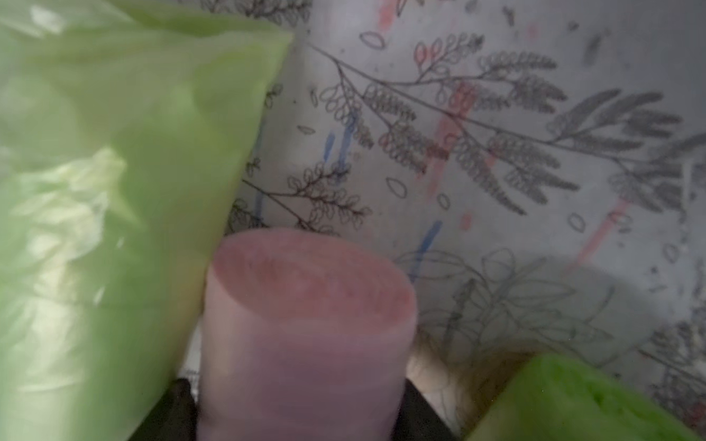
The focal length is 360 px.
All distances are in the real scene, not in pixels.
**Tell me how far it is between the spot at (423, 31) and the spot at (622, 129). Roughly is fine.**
5 cm

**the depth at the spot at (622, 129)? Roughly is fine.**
10 cm

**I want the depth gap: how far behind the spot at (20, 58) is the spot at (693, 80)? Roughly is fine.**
5 cm

